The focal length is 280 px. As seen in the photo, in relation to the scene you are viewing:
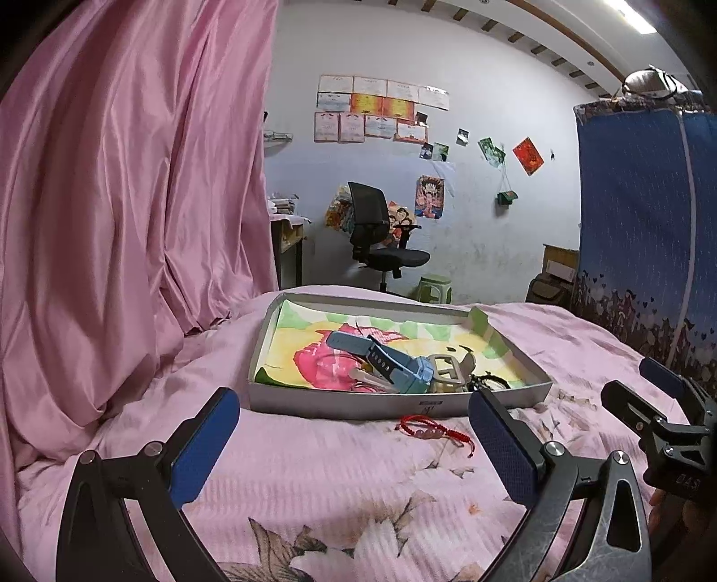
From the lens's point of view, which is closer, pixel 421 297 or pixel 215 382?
pixel 215 382

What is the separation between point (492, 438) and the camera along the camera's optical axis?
0.08 m

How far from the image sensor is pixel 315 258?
2.22m

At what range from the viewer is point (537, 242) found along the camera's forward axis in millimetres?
2321

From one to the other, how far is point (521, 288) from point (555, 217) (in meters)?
0.91

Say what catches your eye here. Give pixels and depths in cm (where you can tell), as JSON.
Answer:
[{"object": "blue wardrobe cover", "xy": [645, 223]}, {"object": "blue watch", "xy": [385, 360], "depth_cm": 26.4}, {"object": "pink curtain", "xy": [125, 201]}, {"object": "green stool", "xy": [434, 288], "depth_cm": 217.1}, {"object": "shallow grey box", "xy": [340, 405], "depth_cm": 22.6}, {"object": "office chair", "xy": [381, 237]}]

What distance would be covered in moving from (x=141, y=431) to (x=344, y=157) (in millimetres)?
2254

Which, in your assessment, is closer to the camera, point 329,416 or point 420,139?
point 329,416

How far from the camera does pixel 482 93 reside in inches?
71.40

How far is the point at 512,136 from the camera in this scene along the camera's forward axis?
1971 mm

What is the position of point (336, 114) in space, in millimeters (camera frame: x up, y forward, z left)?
(1635, 1854, 143)

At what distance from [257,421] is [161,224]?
0.48 m

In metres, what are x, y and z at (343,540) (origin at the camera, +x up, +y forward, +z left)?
(-0.119, 0.107, 0.006)

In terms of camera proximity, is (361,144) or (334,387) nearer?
(334,387)

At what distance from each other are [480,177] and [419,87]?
101.8 cm

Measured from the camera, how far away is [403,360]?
0.953ft

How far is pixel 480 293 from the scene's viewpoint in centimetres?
244.4

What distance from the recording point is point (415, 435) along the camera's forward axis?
0.705ft
